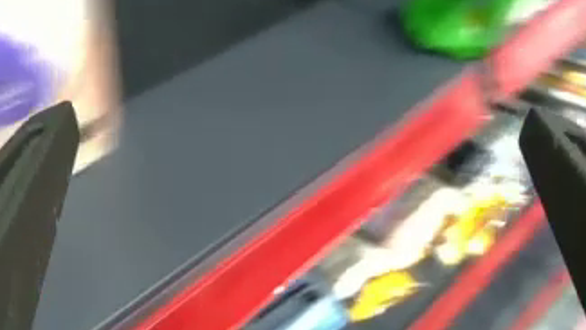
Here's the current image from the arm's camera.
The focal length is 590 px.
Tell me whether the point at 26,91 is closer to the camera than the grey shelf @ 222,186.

Yep

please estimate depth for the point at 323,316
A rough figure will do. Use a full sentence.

The distance between the lens and the point at 323,316 is 72 centimetres.

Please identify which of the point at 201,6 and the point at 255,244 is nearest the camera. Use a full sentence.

In the depth comparison of the point at 201,6 and the point at 255,244, the closer one is the point at 255,244.

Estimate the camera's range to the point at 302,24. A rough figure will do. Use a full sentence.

The estimated depth of the point at 302,24 from the camera is 48 centimetres.

